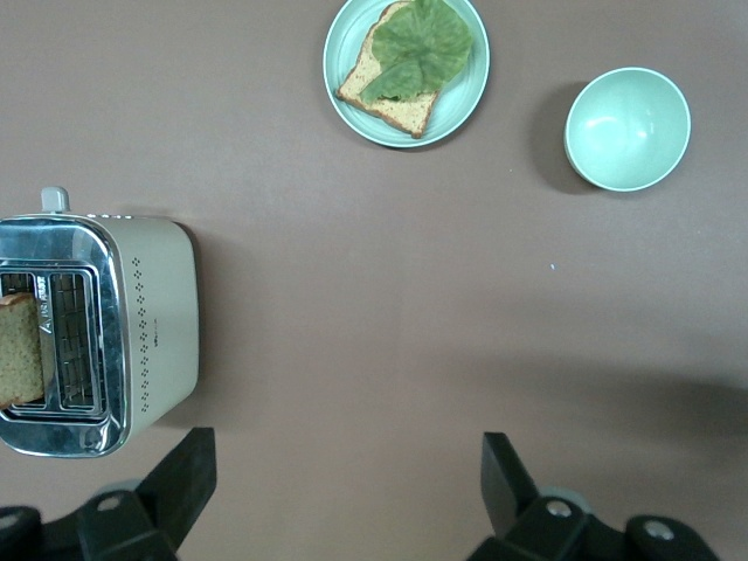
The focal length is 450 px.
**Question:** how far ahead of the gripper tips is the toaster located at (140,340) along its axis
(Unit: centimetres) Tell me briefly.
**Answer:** 30.9 cm more.

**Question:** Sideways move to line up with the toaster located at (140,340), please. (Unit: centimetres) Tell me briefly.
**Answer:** Best guess: 24.0 cm to the left.

